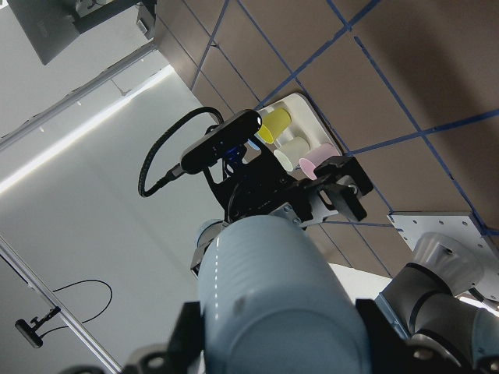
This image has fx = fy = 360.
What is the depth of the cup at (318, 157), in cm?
95.7
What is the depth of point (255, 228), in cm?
19.1
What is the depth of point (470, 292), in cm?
88.7
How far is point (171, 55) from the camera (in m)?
1.37
